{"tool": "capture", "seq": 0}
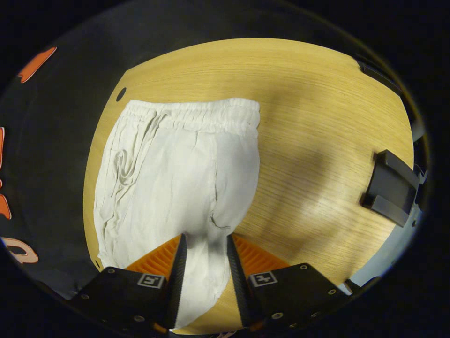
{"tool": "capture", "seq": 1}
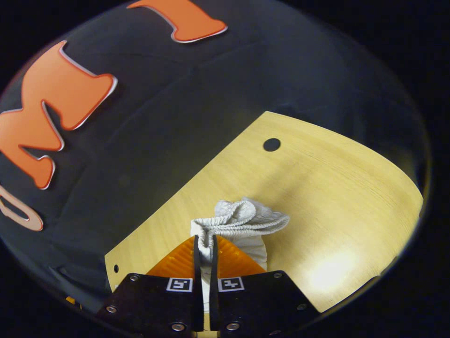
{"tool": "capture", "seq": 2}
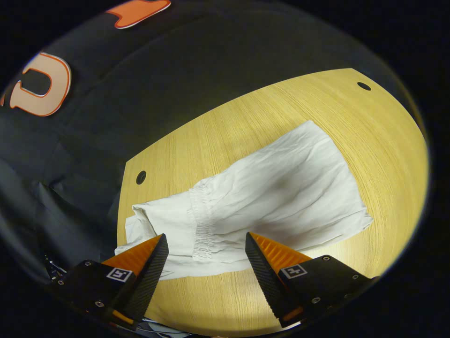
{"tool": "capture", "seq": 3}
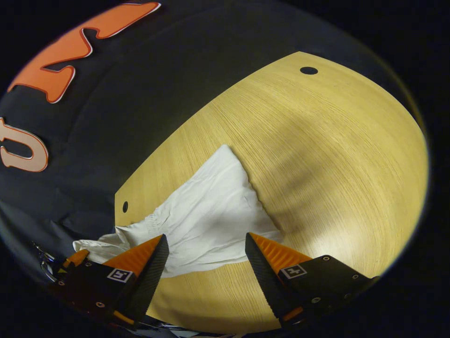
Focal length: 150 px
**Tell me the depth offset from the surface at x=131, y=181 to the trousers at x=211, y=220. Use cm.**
-32.4 centimetres

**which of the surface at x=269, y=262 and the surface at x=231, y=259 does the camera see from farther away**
the surface at x=231, y=259

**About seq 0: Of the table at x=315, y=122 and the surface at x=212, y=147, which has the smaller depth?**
the table at x=315, y=122

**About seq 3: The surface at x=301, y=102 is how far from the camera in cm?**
29.0 centimetres

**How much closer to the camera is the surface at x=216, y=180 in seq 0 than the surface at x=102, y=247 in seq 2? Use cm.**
35.0 centimetres

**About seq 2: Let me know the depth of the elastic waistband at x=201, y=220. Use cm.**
25.4 centimetres

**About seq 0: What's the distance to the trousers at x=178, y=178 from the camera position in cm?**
16.3 centimetres

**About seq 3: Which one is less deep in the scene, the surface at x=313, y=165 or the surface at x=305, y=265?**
the surface at x=305, y=265

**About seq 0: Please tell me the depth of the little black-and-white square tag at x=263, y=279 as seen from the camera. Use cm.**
5.6 centimetres

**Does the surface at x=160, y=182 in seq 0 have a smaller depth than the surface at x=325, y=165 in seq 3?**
yes

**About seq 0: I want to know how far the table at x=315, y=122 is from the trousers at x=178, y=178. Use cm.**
15.8 centimetres

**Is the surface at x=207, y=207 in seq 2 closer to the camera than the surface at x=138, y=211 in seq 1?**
yes

